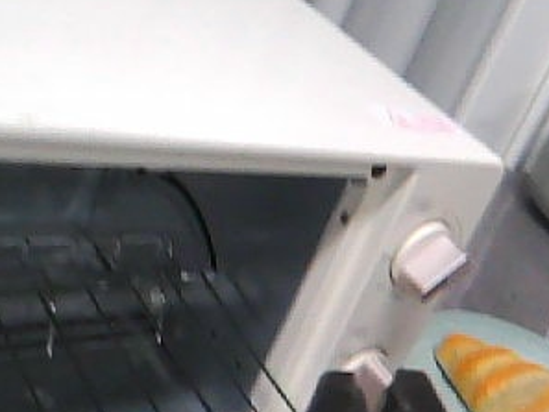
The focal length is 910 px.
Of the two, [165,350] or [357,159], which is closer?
[357,159]

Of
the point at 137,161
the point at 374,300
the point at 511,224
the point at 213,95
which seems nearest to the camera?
the point at 137,161

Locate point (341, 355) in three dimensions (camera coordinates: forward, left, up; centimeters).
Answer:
(42.8, -3.1, -7.0)

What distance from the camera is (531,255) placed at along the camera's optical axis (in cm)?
85.0

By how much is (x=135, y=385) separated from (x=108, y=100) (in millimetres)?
196

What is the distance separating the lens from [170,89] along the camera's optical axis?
0.333m

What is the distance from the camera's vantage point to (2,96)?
279 millimetres

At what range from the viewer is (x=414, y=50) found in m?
0.903

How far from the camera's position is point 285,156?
33.0 cm

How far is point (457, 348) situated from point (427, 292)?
233 millimetres

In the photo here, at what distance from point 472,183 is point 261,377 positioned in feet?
0.450

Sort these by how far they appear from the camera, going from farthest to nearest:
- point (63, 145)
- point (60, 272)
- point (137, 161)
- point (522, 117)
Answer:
point (522, 117) > point (60, 272) > point (137, 161) > point (63, 145)

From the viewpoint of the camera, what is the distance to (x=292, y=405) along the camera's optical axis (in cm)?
43.1

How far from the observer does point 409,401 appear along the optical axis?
101 mm

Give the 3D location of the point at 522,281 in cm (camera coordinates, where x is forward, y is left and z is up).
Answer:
(79.0, -21.9, -6.7)

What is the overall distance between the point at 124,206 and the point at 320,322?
128 mm

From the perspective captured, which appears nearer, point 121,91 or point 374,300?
point 121,91

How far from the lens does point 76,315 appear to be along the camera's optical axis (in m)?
0.473

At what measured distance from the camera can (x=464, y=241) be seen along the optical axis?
16.78 inches

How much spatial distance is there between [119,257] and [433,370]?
248mm

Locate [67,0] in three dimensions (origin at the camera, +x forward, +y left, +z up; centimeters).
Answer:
(37.1, 8.1, 8.1)

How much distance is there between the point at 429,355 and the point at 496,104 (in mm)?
482
